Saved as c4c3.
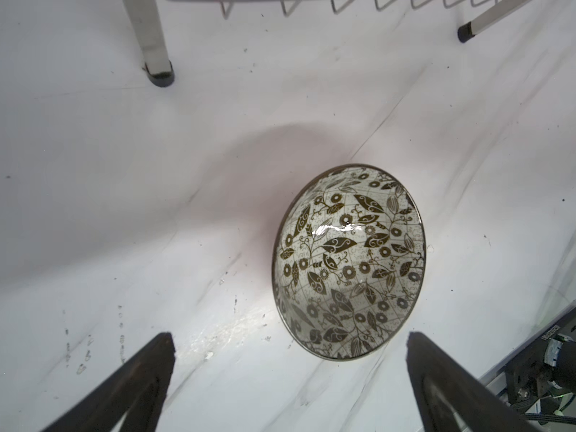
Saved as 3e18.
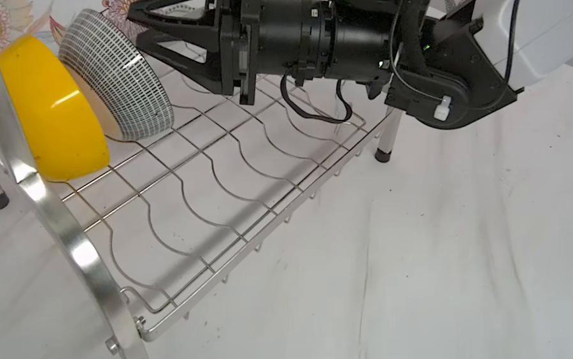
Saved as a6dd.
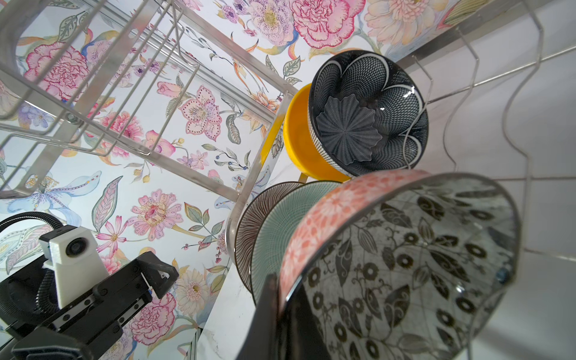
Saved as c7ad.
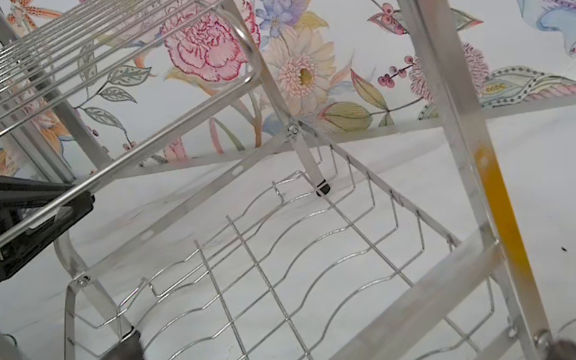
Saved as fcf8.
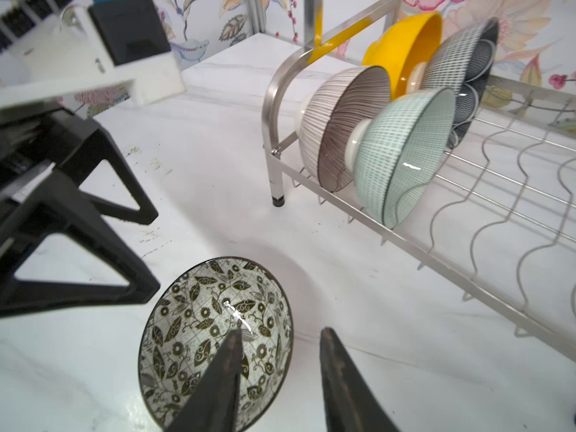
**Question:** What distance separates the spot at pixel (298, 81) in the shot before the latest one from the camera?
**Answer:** 25.1 inches

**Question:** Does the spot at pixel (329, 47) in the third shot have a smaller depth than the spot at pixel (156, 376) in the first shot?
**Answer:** nope

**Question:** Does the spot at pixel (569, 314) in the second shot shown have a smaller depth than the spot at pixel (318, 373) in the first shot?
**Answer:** nope

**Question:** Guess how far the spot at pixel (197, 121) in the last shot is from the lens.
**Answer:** 17.1 inches

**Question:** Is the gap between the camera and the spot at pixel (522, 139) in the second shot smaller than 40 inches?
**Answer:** yep

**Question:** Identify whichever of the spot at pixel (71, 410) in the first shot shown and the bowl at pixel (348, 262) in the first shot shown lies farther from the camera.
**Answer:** the bowl at pixel (348, 262) in the first shot shown

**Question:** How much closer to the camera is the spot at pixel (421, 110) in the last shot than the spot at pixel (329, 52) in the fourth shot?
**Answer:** 16.9 inches

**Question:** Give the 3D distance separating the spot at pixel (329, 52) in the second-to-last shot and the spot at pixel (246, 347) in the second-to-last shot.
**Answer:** 12.7 inches

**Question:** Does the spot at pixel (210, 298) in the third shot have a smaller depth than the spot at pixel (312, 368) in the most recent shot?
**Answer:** nope

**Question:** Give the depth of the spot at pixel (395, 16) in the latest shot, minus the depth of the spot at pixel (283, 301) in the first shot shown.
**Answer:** 5.9 inches

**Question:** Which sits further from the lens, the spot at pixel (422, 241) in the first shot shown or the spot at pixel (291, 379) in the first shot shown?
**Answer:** the spot at pixel (291, 379) in the first shot shown

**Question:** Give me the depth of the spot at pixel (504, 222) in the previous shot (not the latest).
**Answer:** 8.7 inches

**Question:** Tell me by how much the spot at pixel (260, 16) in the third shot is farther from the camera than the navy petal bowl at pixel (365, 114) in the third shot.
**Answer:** 7.9 inches

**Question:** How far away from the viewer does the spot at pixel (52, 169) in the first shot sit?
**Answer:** 5.6 inches

